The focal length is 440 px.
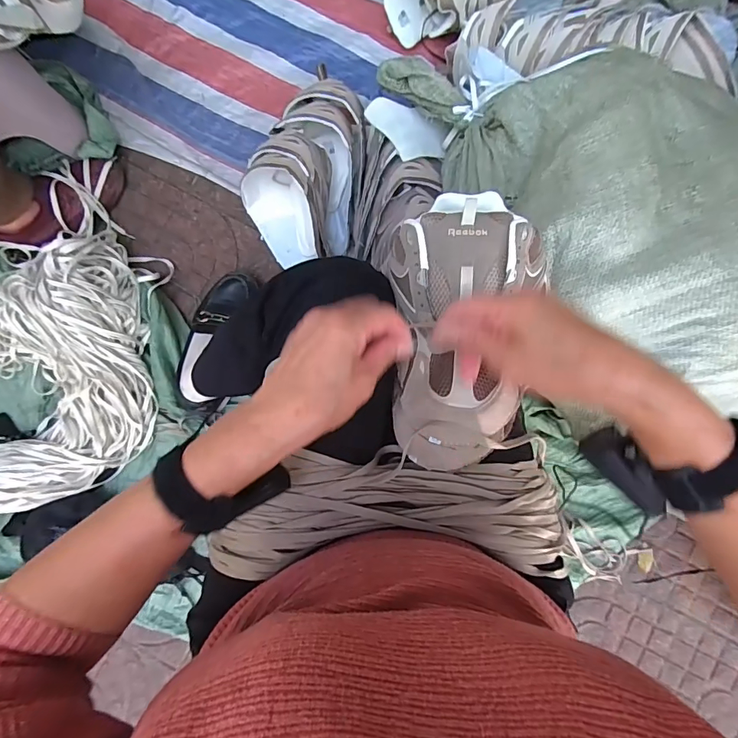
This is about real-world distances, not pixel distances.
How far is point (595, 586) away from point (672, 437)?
666 mm

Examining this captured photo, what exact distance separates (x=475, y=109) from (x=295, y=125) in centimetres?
28.3

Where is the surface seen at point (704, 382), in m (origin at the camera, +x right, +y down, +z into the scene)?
(0.360, 0.014, 0.471)

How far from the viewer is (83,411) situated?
72.9cm

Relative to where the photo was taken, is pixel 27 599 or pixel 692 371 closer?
pixel 27 599

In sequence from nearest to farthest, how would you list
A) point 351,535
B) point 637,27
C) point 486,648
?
point 486,648 → point 351,535 → point 637,27

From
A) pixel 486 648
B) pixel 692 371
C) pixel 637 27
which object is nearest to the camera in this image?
pixel 486 648

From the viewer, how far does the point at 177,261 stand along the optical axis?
797mm

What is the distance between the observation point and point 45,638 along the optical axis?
0.795 ft

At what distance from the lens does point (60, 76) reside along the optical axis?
0.75 m

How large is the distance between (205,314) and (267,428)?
1.744 feet

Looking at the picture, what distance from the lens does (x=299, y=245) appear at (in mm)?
789

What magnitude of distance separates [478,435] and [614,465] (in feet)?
0.34

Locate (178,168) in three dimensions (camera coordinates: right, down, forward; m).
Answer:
(-0.347, -0.365, 0.800)

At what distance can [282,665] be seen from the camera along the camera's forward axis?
0.21 m

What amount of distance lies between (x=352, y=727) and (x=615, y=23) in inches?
35.63

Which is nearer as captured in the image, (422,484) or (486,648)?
(486,648)

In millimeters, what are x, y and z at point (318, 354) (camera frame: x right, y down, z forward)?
(-32, -10, 280)

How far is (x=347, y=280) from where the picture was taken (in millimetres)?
419

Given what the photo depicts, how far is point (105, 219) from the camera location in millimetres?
783

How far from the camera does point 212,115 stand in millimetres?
807

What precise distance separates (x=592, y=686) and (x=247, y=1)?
107.5cm

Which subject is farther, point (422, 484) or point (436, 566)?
point (422, 484)
